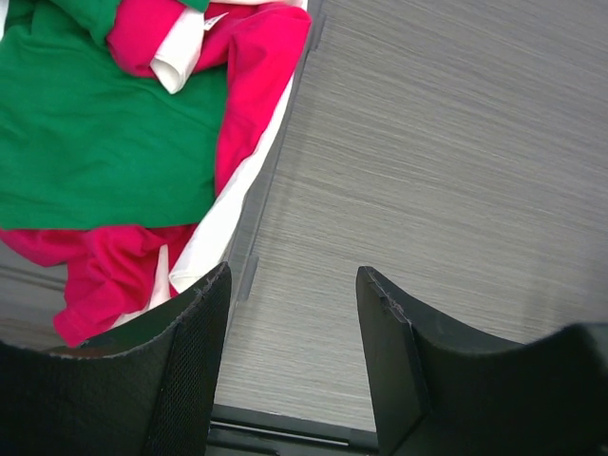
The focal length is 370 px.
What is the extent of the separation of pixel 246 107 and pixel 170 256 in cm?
13.9

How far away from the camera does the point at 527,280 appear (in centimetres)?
43.1

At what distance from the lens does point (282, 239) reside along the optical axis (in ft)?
1.217

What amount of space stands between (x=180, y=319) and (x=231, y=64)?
26.1 centimetres

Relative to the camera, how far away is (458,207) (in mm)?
423

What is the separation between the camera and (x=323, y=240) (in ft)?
1.249

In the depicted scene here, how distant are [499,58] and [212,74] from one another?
368 mm

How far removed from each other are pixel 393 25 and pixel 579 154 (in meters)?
0.291

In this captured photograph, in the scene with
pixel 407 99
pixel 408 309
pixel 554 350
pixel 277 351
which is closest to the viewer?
pixel 554 350

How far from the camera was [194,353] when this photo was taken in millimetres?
97

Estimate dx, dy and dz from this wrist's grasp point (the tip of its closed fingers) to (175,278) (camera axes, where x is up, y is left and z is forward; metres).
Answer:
(-0.016, 0.088, 0.113)

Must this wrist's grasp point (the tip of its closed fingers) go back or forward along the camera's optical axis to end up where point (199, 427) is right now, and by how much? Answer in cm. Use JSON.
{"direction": "back", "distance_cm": 4.7}

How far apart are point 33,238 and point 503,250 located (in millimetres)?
468

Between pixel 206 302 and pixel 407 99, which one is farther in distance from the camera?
pixel 407 99

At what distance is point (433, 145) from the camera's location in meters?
0.428

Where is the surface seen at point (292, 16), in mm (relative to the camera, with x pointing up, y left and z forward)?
(161, 10, 279)

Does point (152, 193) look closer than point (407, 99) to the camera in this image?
Yes

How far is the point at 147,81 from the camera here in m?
0.318

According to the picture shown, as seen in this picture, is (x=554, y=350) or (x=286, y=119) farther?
(x=286, y=119)

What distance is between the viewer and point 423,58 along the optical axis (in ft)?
1.455

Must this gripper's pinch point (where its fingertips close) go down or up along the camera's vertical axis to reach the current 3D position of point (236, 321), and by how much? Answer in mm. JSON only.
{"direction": "down", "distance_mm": 68}

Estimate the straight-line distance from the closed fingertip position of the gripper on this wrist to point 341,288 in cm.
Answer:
23.6

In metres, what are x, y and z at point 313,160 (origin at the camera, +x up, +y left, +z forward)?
(0.073, -0.009, 0.391)

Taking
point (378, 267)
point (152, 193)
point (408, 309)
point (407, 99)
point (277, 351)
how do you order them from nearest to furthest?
point (408, 309) → point (152, 193) → point (277, 351) → point (378, 267) → point (407, 99)

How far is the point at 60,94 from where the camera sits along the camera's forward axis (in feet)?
1.033

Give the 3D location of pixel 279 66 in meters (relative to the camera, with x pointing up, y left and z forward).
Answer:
(0.125, 0.019, 0.283)

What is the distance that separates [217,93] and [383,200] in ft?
0.655
